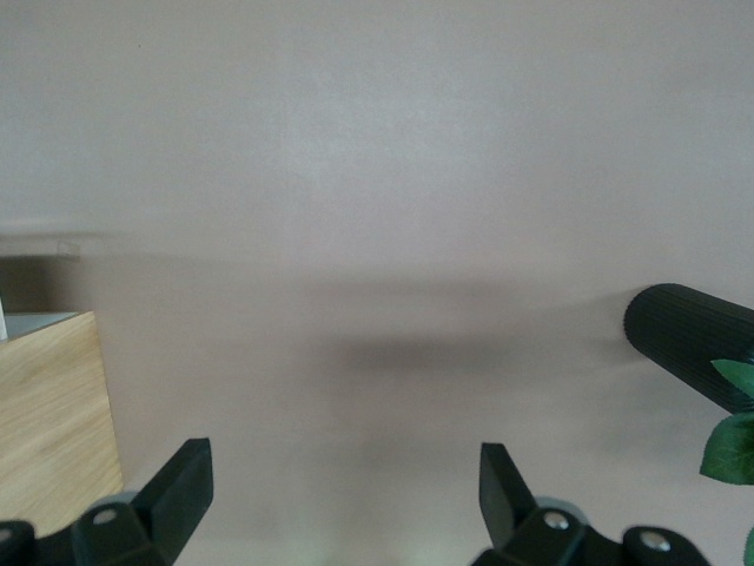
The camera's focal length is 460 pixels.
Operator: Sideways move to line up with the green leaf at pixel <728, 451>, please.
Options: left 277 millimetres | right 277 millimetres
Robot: right 277 millimetres
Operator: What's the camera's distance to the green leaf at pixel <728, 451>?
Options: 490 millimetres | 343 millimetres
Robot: 343 millimetres
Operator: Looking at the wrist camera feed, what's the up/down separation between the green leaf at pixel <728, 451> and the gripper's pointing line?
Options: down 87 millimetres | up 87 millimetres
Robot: down 87 millimetres
